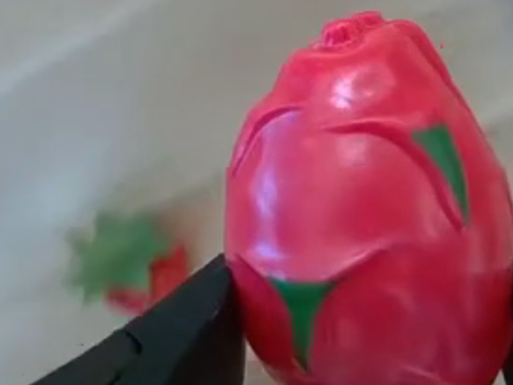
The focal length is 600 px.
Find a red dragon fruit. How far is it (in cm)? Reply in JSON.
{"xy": [367, 229], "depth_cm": 8.2}
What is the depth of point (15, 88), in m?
0.203
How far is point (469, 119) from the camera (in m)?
0.093
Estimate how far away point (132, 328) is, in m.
0.075
